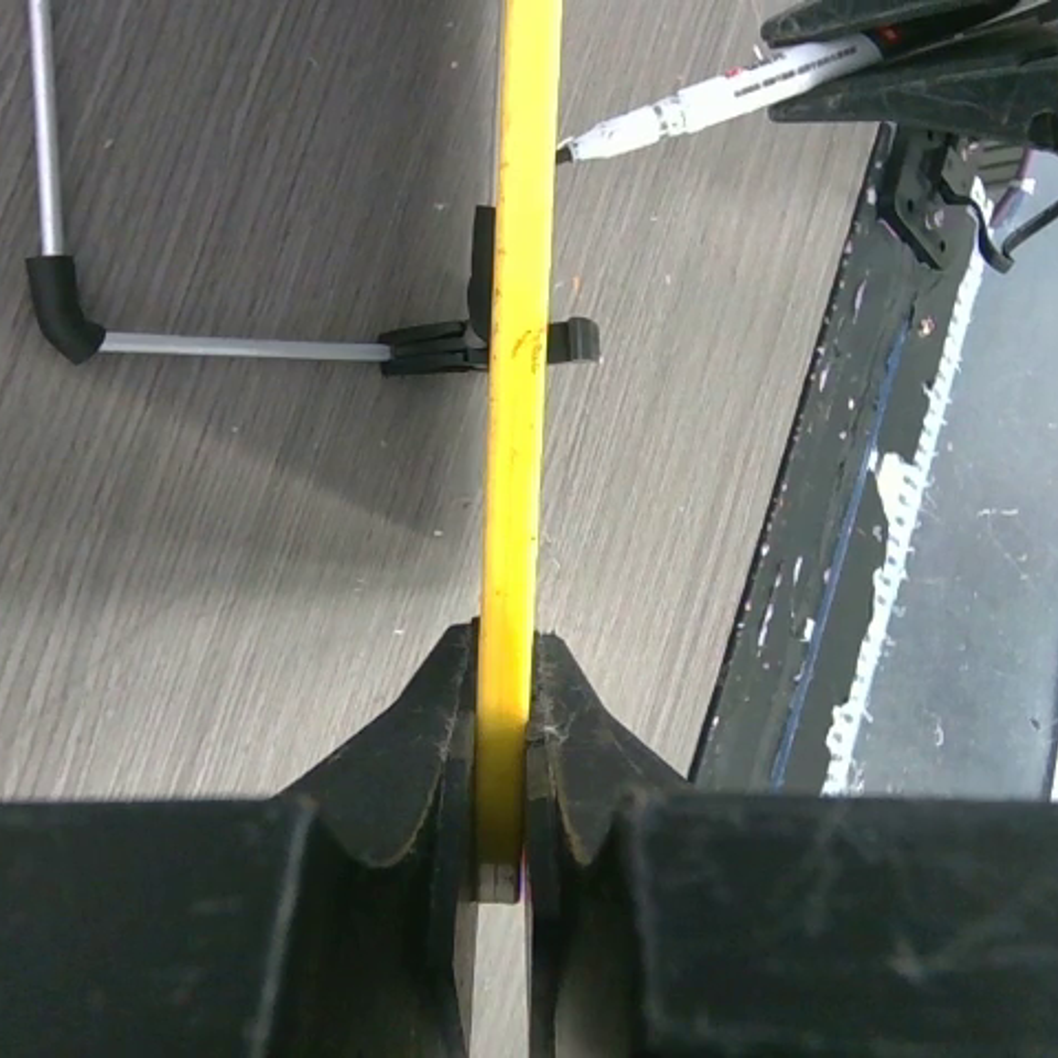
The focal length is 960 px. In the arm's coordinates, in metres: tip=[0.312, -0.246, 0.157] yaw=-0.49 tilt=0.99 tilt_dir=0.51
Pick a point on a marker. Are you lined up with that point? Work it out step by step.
Marker: pixel (757, 87)
Going straight down, the gripper lands at: (170, 563)
Gap right in the image ≈ 0.098 m
Gap up in the image ≈ 0.116 m
Image right, in the arm's axes = (cos(yaw), sin(yaw)) = (cos(-0.49), sin(-0.49)) = (0.882, -0.471)
Image up, in the arm's axes = (-sin(yaw), cos(yaw)) = (0.471, 0.882)
Move = gap right · image right + gap up · image up = 0.098 · (0.882, -0.471) + 0.116 · (0.471, 0.882) = (0.141, 0.056) m
New position = tip + move = (0.312, -0.246) + (0.141, 0.056) = (0.453, -0.190) m
Length of the move = √(0.141² + 0.056²) = 0.152 m
Lined up (within 0.02 m)? 0.152 ≥ 0.02, so no
